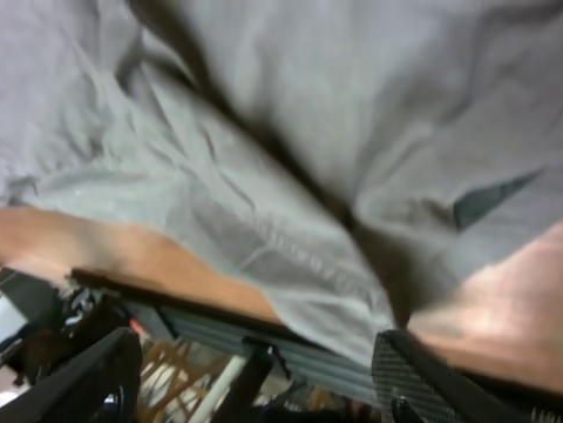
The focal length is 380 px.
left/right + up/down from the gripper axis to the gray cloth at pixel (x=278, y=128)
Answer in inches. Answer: Right 0.4 inches, then up 1.0 inches
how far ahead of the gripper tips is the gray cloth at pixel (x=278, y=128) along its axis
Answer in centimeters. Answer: Approximately 13.3 centimeters
